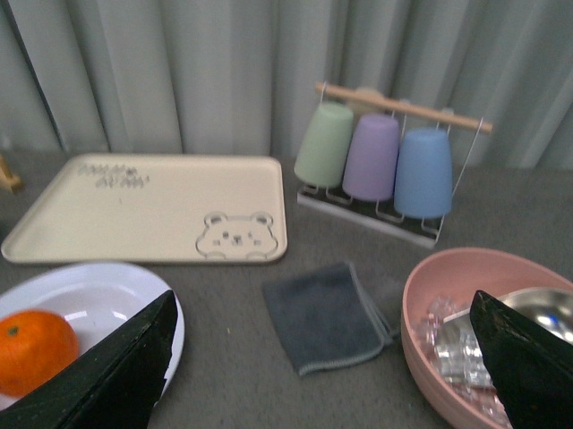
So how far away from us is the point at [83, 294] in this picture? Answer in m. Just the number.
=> 0.412
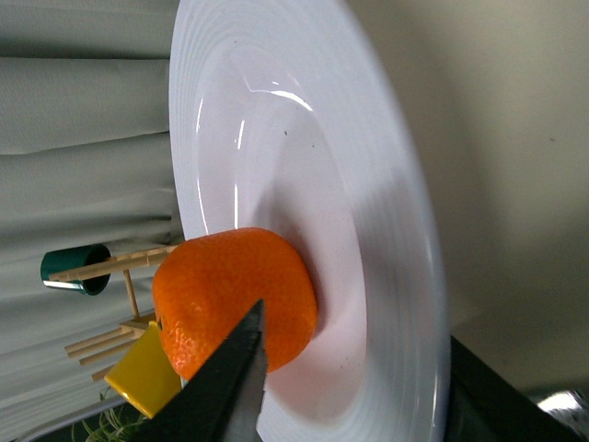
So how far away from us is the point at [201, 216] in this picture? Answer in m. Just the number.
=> 0.249
